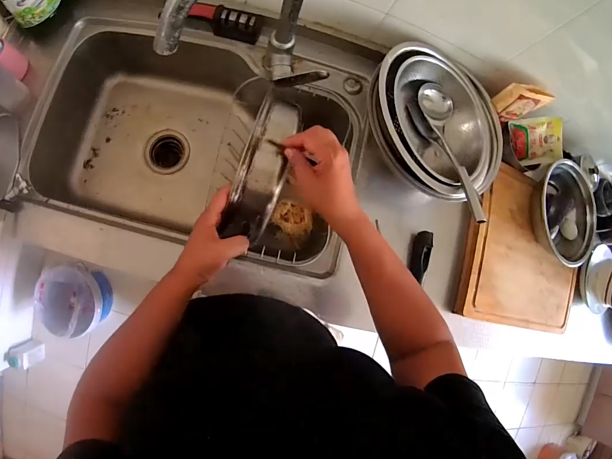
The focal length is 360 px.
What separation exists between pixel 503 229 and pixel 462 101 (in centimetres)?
28.0

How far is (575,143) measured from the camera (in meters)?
0.746

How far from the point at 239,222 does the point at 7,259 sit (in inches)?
46.66

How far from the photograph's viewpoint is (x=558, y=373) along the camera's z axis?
1.841 meters

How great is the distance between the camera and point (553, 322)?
717mm

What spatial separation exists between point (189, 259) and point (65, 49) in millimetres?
572

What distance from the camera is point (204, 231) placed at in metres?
0.432

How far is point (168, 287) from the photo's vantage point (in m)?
0.404

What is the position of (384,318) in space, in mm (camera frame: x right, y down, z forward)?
(98, 108, 424)

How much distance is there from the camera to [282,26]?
49.2cm

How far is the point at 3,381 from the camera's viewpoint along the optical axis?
1.149m

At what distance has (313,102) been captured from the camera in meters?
0.853

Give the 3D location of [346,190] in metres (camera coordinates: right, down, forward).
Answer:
(0.047, -0.045, 0.408)

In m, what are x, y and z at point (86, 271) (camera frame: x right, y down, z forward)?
(-0.741, 0.138, 1.034)

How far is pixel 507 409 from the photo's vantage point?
5.699 feet

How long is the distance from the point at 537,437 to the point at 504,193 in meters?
2.207
